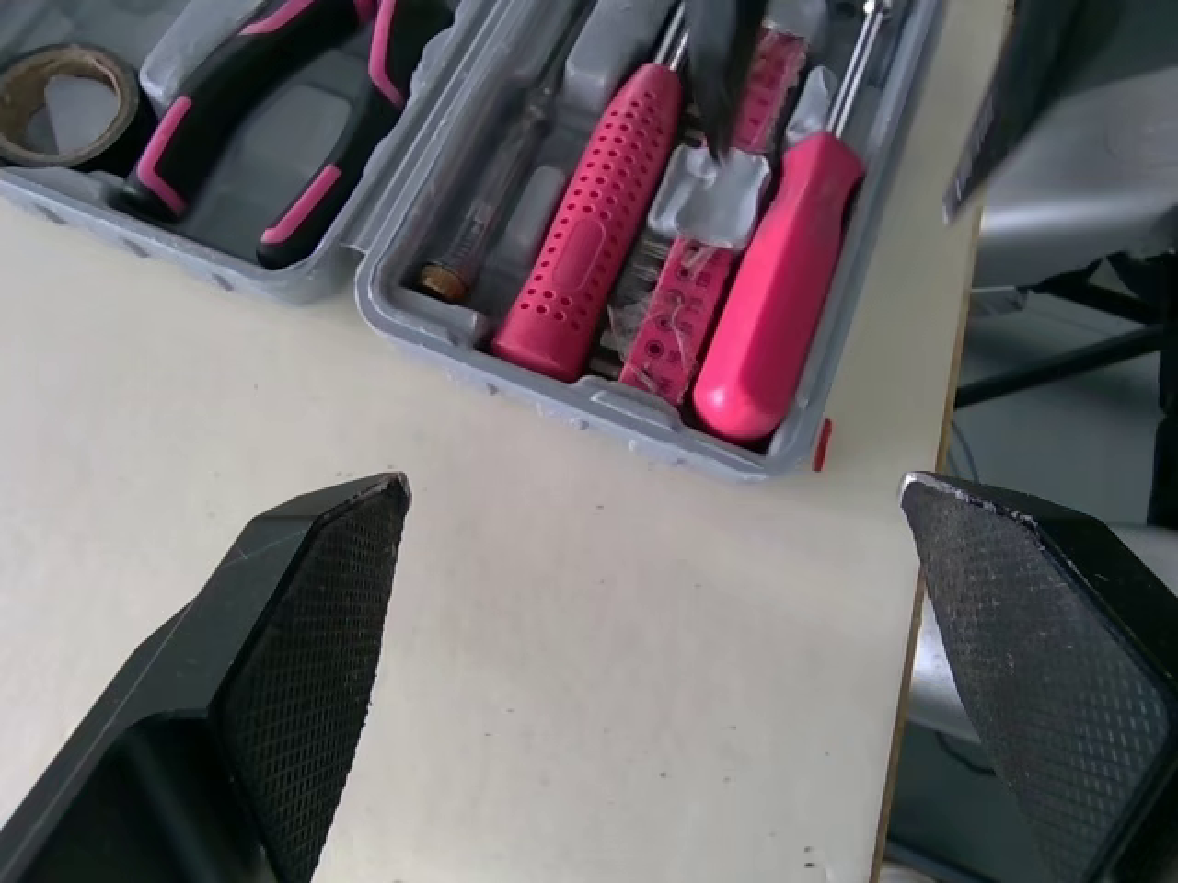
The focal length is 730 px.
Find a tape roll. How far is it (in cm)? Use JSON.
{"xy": [120, 148], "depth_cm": 19.7}
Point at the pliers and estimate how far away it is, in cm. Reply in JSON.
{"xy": [291, 32], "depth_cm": 20.7}
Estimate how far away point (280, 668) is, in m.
0.06
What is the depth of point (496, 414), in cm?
19.5
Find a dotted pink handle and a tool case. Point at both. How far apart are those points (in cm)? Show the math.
Dotted pink handle: pixel (549, 326), depth: about 18.3 cm
Tool case: pixel (481, 68), depth: about 20.0 cm
Gap in the image plane: about 7.7 cm
Depth gap = 20.0 - 18.3 = 1.7 cm
Straight-line distance = sqrt(gap in the image plane^2 + depth gap^2) = sqrt(7.7^2 + 1.7^2) = 7.9 cm
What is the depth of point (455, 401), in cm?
19.5
